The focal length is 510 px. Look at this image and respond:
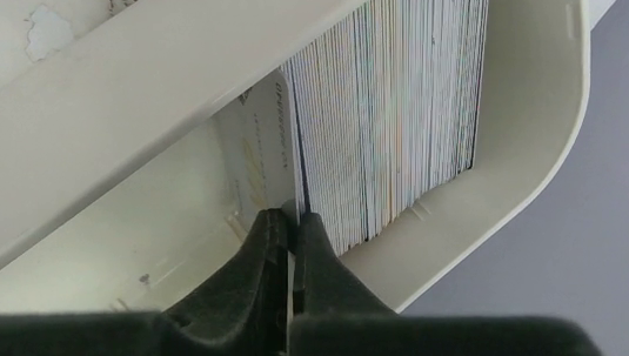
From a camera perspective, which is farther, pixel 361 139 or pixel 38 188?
pixel 361 139

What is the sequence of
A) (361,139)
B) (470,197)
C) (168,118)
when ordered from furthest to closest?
(470,197)
(361,139)
(168,118)

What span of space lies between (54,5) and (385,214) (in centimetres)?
11.7

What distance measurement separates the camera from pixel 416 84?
0.460ft

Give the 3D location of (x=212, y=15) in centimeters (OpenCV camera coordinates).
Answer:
(-2.4, -3.8, 11.7)

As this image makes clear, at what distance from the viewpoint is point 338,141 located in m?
0.14

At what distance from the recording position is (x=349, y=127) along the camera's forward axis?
13.7cm

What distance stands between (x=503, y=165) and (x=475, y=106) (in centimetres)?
2.4

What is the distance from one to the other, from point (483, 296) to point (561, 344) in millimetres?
281

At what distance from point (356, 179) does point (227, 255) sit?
87 millimetres

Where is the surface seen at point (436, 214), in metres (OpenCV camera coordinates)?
(0.040, 0.012, 0.169)

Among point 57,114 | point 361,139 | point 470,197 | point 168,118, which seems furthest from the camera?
point 470,197

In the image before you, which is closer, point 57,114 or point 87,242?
point 57,114

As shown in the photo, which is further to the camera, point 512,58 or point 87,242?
point 87,242

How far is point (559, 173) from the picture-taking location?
29.8cm

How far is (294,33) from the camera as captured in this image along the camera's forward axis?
95 mm

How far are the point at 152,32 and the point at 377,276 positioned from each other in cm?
9.9

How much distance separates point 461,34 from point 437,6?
0.53 inches

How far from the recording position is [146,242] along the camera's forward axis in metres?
0.20

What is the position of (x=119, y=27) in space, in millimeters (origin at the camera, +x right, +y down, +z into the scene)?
(-54, -42, 139)

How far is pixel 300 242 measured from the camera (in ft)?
0.38

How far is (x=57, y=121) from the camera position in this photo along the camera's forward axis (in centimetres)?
11.2

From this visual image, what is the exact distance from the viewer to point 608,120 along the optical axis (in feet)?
0.96
